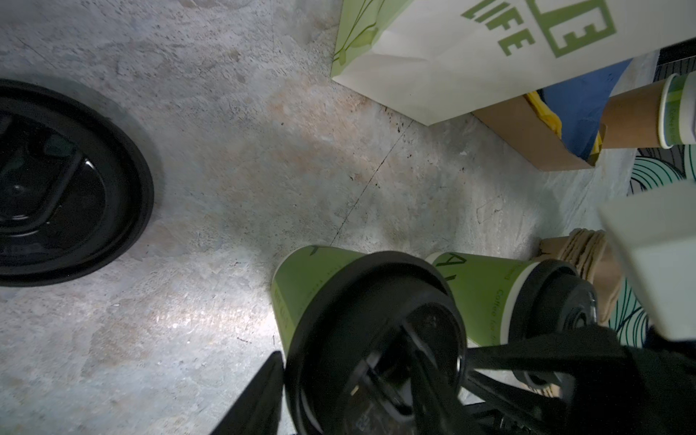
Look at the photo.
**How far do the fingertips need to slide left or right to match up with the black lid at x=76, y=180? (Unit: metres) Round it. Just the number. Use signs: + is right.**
-0.12

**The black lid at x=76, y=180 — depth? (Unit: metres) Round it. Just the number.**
0.11

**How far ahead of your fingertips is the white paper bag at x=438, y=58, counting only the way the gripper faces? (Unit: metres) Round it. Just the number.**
0.12

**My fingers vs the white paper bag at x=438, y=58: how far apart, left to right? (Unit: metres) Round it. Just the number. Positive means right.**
0.06

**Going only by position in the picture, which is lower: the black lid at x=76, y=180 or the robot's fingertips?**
the robot's fingertips

